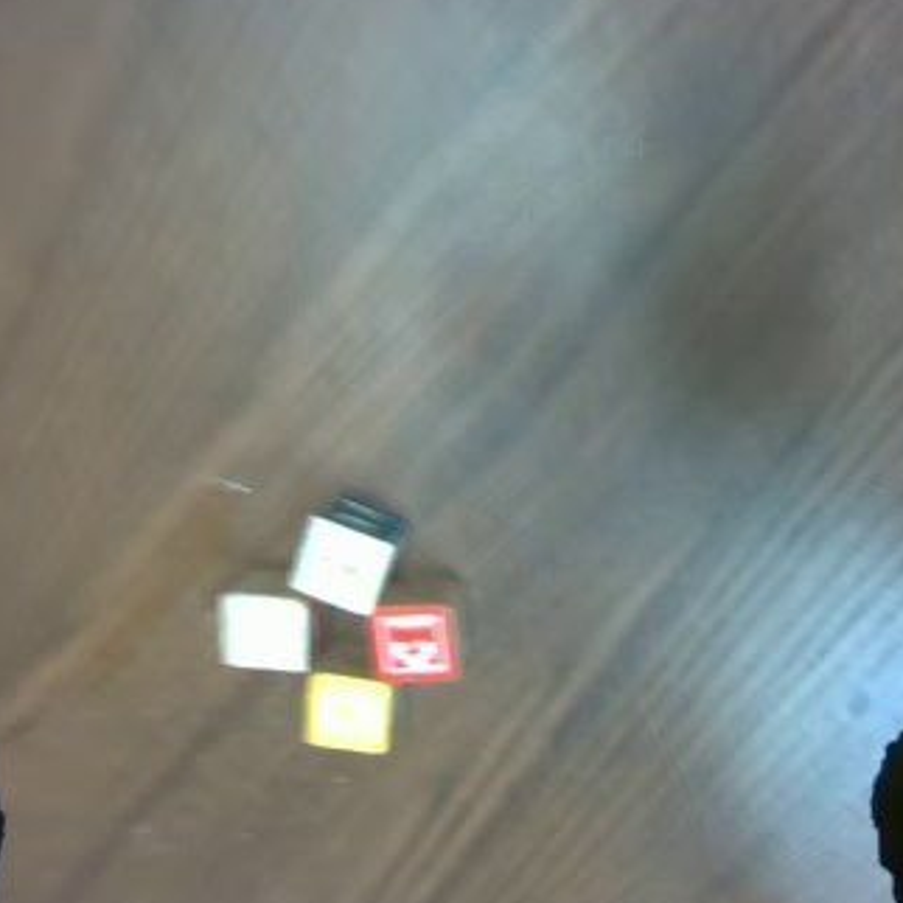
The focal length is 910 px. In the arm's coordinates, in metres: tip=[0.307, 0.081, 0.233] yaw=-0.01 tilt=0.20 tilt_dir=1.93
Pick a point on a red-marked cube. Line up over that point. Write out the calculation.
Red-marked cube: pixel (413, 626)
Going straight down, the gripper lands at: (512, 372)
Error right in the picture ≈ -0.033 m
Error up in the picture ≈ -0.088 m
Picture right, in the arm's axes = (cos(yaw), sin(yaw)) = (cos(-0.01), sin(-0.01)) = (1.000, -0.010)
Picture up, in the arm's axes = (-sin(yaw), cos(yaw)) = (0.010, 1.000)
Move = error right · picture right + error up · picture up = -0.033 · (1.000, -0.010) + (-0.088) · (0.010, 1.000) = (-0.034, -0.088) m
Goal = tip + move = (0.307, 0.081) + (-0.034, -0.088) = (0.273, -0.007) m
Length of the move = √((-0.034)² + (-0.088)²) = 0.094 m
Lined up already (within 0.02 m)? 0.094 ≥ 0.02, so no
